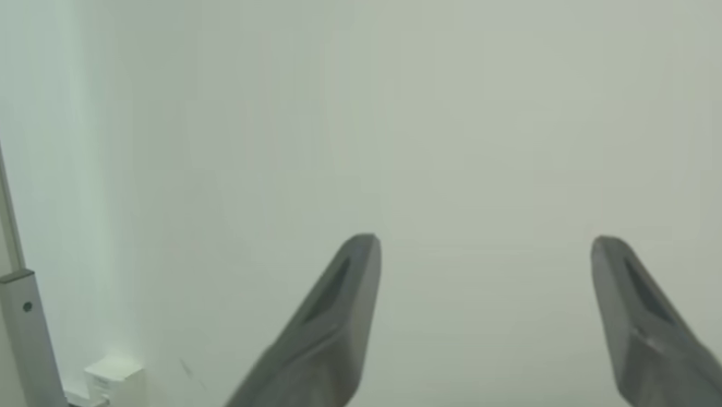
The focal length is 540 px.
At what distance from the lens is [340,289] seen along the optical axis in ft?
0.311

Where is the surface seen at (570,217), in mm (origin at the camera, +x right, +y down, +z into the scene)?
(211, 15, 520)

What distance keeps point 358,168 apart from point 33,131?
1.692ft

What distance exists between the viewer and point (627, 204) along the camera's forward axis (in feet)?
1.607

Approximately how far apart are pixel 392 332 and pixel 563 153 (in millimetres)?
298

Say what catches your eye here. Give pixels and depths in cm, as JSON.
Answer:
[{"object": "small white box", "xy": [116, 390], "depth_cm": 90.0}, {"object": "pale wall", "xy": [693, 39], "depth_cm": 43.6}]

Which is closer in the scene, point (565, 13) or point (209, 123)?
point (565, 13)

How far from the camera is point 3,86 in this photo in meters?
0.805

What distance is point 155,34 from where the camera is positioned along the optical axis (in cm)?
74.3

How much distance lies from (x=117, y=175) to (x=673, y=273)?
741 millimetres

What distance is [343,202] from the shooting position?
2.142 feet

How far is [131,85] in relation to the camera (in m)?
0.782

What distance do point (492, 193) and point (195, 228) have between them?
1.387 ft

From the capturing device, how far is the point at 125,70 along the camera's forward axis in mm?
781

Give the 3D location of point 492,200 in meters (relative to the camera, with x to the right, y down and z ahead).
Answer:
(0.138, -0.003, 0.559)

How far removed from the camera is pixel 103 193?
0.851 metres

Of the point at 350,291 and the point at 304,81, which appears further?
the point at 304,81
